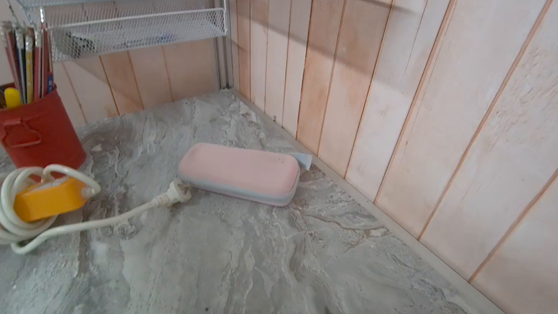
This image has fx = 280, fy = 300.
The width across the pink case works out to 70 millimetres.
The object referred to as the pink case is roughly 174 millimetres long.
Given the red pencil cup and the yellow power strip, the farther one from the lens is the red pencil cup.
